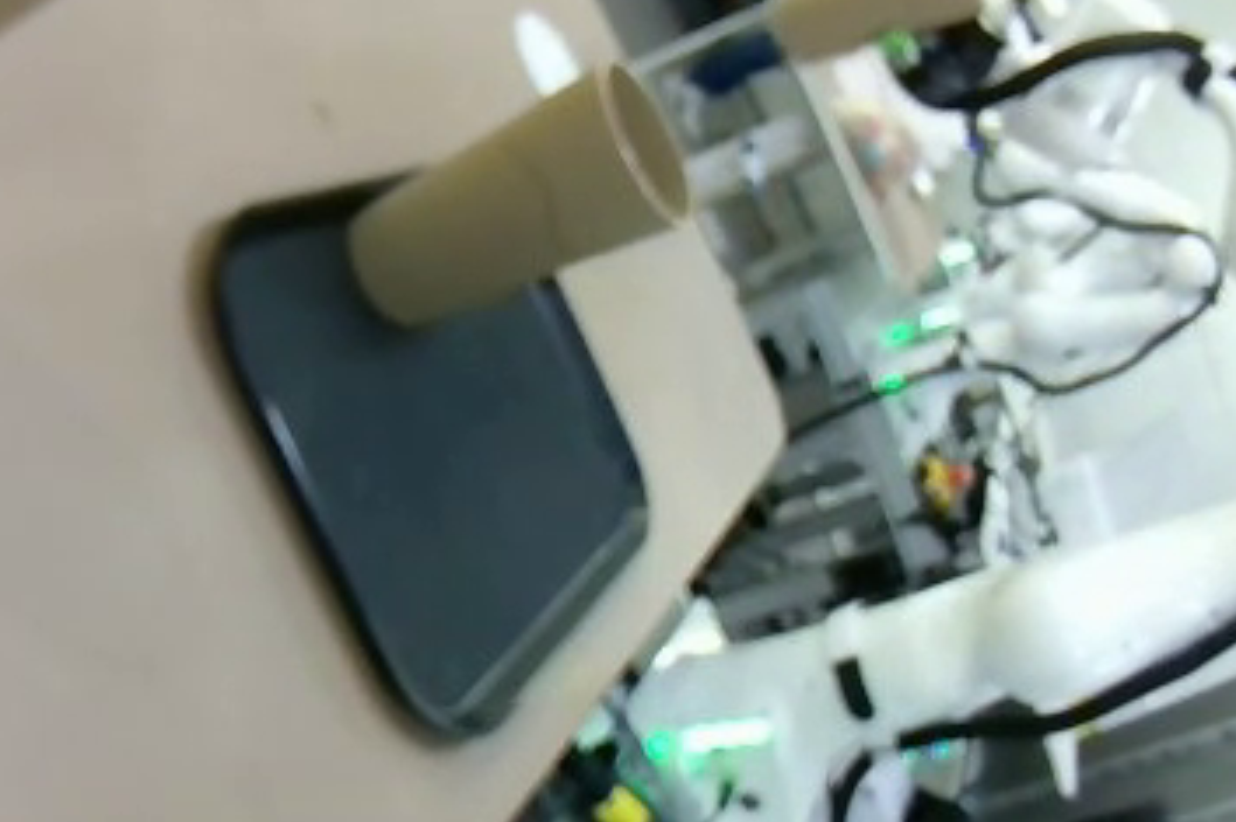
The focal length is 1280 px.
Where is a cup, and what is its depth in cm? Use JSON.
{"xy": [579, 180], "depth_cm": 55.2}
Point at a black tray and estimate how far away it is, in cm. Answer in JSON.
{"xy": [456, 463], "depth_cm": 65.8}
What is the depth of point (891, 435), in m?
2.371
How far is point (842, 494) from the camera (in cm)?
298.1
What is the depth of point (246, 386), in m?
0.530
